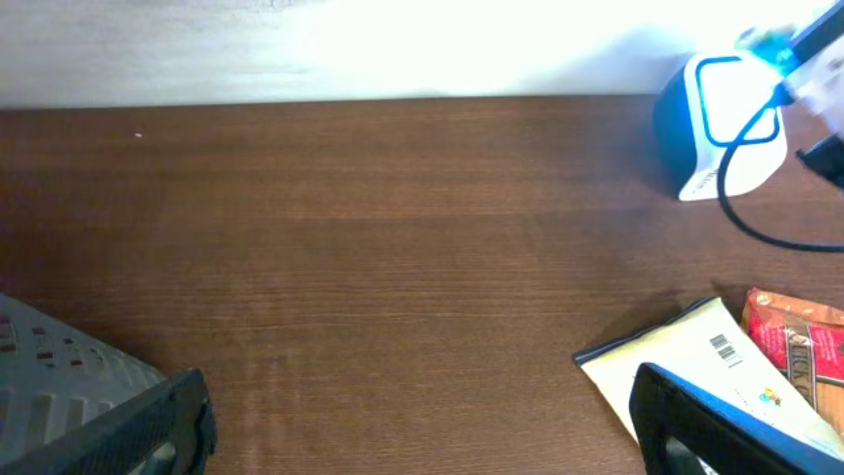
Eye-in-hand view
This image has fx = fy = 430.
Query: Along the gripper's forward direction, how far do the fingertips have left to the grey basket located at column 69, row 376? Use a full sentence.
Result: The remaining forward travel before the fingers are even with the grey basket is 9.3 centimeters.
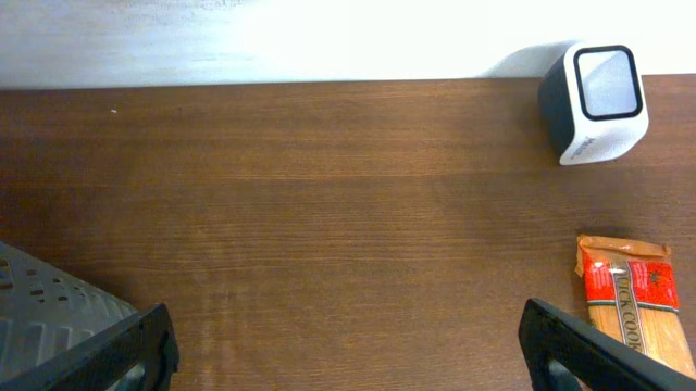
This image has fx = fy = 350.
Query: Along the gripper's forward direction, how far do the fingertips have left to the grey basket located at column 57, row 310? Use a full sentence.
Result: The remaining forward travel before the fingers are even with the grey basket is 9.3 centimeters.
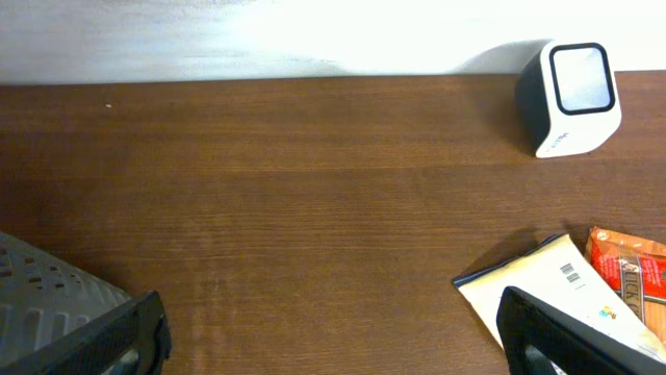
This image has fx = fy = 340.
Query: Along the gripper's forward direction, how far do the fingertips have left to the grey basket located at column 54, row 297? Use a full sentence.
Result: The remaining forward travel before the fingers are even with the grey basket is 9.3 centimeters.
